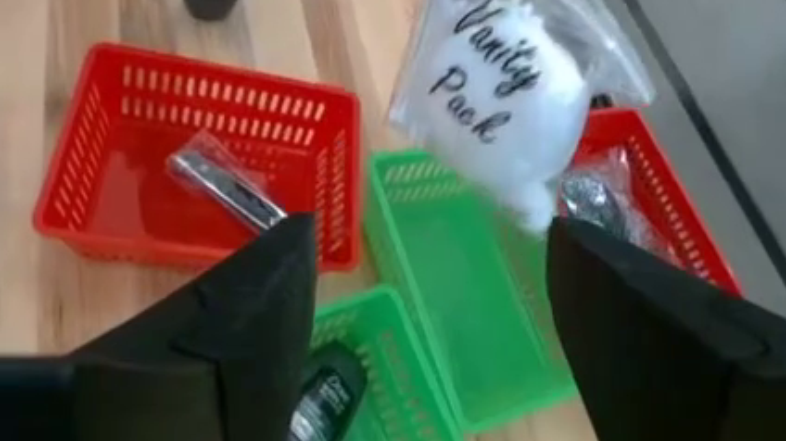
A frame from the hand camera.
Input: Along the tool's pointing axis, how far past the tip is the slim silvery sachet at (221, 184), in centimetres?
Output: 22.5 centimetres
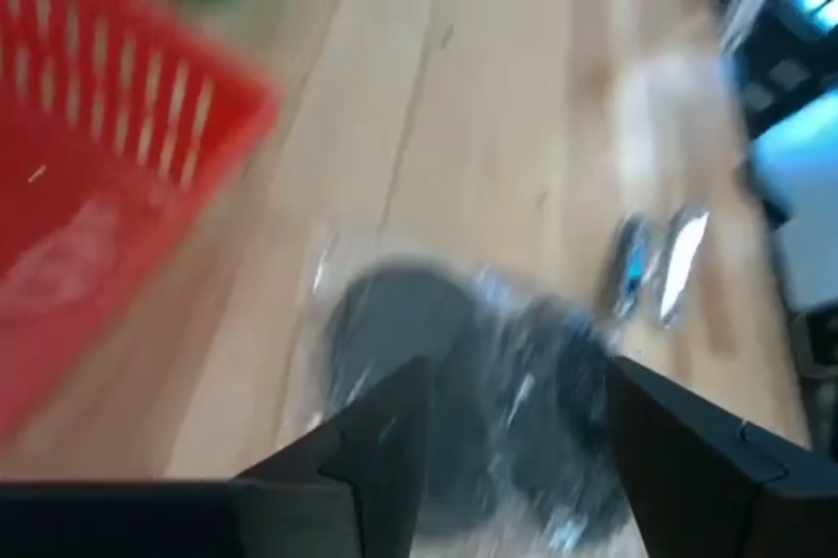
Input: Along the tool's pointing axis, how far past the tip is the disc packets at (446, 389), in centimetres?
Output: 6.8 centimetres
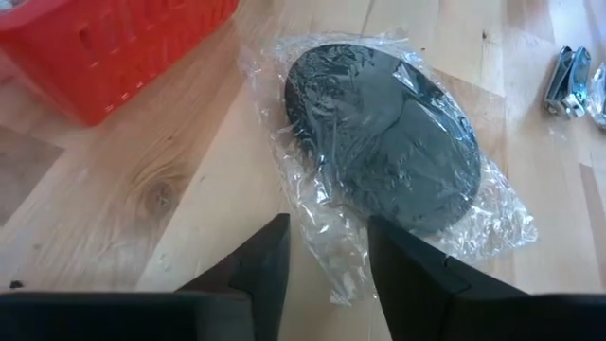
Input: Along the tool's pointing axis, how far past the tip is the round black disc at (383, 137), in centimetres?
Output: 2.3 centimetres
